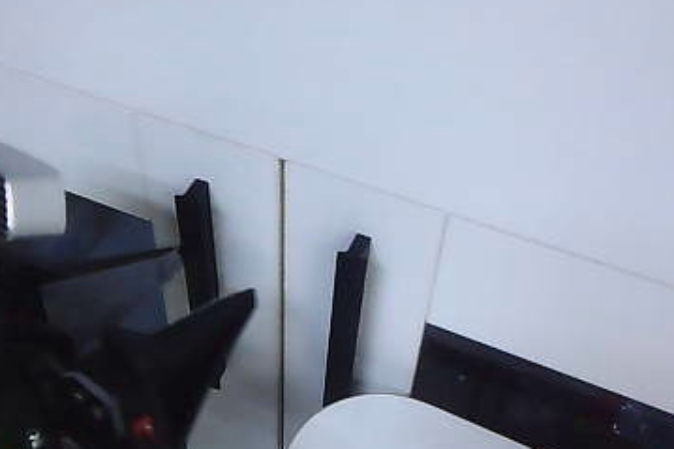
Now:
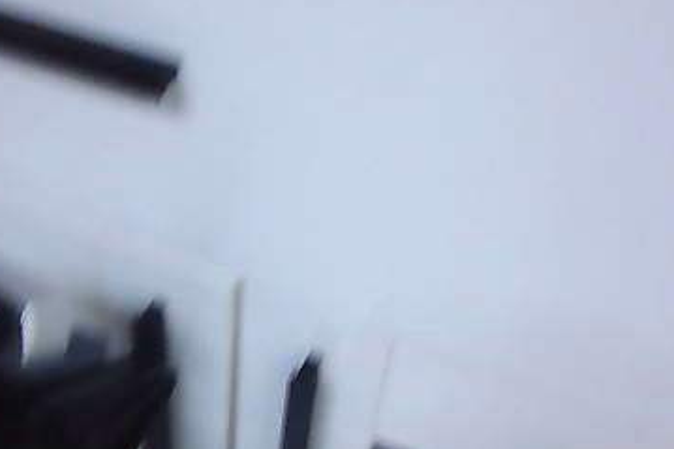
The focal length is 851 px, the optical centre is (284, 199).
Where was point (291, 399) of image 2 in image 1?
[340, 279]
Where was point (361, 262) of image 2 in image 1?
[411, 133]
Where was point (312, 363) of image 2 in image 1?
[361, 243]
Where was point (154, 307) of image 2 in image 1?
[197, 188]
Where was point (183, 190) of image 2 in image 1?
[218, 63]
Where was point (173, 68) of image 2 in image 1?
out of view
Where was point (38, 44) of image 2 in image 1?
out of view
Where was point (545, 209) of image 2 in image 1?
[618, 64]
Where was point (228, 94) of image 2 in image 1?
out of view
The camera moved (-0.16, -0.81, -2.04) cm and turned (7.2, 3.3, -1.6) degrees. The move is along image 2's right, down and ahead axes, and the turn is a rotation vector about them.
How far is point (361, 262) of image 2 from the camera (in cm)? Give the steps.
Same point in image 1: (411, 133)
Lens distortion: small
Corrected for the turn = (411, 133) rotated by (-7.2, -3.3, 1.6) degrees = (361, 243)
Disparity in y = 243 - 262 = -19 px
Pixels from centre = 243 - 199 = 44 px
Depth = (focal length · move down - pixels from centre · move ahead) / disparity = (851 · (-0.81) - 44 · (-2.04)) / (-19) = (-689.31 - (-89.76)) / (-19) = -599.55 / (-19) = 31.6 cm
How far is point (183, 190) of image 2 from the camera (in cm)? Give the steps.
Same point in image 1: (218, 63)
Lens distortion: small
Corrected for the turn = (218, 63) rotated by (-7.2, -3.3, 1.6) degrees = (172, 168)
Disparity in y = 168 - 190 = -22 px
Pixels from centre = 168 - 199 = -31 px
Depth = (focal length · move down - pixels from centre · move ahead) / disparity = (851 · (-0.81) - (-31) · (-2.04)) / (-22) = (-689.31 - 63.24) / (-22) = -752.55 / (-22) = 34.2 cm
